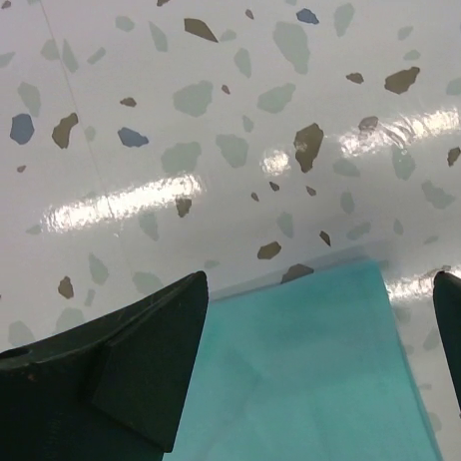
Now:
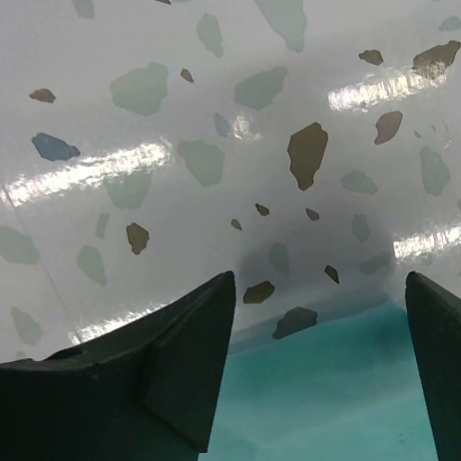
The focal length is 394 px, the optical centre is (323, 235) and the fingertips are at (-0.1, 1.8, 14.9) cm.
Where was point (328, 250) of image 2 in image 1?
[322, 219]
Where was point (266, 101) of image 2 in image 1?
[280, 107]
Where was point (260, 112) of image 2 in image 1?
[275, 115]
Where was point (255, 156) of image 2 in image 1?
[271, 146]
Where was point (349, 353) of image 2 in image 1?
[337, 301]
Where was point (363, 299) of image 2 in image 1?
[349, 259]
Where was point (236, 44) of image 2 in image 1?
[261, 68]
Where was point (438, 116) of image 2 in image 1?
[405, 120]
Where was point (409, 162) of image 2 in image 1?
[383, 154]
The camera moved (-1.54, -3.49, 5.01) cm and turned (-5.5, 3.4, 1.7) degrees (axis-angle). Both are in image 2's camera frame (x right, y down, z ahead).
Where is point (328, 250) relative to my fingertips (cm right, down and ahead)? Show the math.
Match in image 1: (322, 219)
Lens distortion: small
Corrected for the turn = (322, 219) rotated by (5.5, -3.4, -1.7) degrees = (297, 181)
Disparity in y = 181 − 250 = -69 px
Pixels from centre = 181 − 235 = -54 px
Depth = (focal length × move down − pixels from centre × move ahead) ÷ disparity = (394 × (-3.49) − (-54) × 5.01) ÷ (-69) = (-1375.06 − (-270.54)) ÷ (-69) = -1104.52 ÷ (-69) = 16.0 cm
Right of the camera = (x − centre x) × depth ÷ focal length = (328 − 323) × 16.0 ÷ 394 = 0.2 cm
Down from the camera = (y − centre y) × depth ÷ focal length = (250 − 235) × 16.0 ÷ 394 = 0.6 cm
From the fingertips = (right, down, depth) − fingertips = (0.2, 0.6, 16.0) − (-0.1, 1.8, 14.9) = (0.3, -1.2, 1.1) cm
Would closing now pinch that exact spot? no
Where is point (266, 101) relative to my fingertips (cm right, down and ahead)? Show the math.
Match in image 1: (280, 107)
Lens distortion: small
Corrected for the turn = (280, 107) rotated by (5.5, -3.4, -1.7) degrees = (250, 64)
Disparity in y = 64 − 101 = -37 px
Pixels from centre = 64 − 235 = -171 px
Depth = (focal length × move down − pixels from centre × move ahead) ÷ disparity = (394 × (-3.49) − (-171) × 5.01) ÷ (-37) = (-1375.06 − (-856.71)) ÷ (-37) = -518.35 ÷ (-37) = 14.0 cm
Right of the camera = (x − centre x) × depth ÷ focal length = (266 − 323) × 14.0 ÷ 394 = -2.0 cm
Down from the camera = (y − centre y) × depth ÷ focal length = (101 − 235) × 14.0 ÷ 394 = -4.8 cm
From the fingertips = (right, down, depth) − fingertips = (-2.0, -4.8, 14.0) − (-0.1, 1.8, 14.9) = (-1.9, -6.6, -0.9) cm
Would closing now pinch that exact spot? no
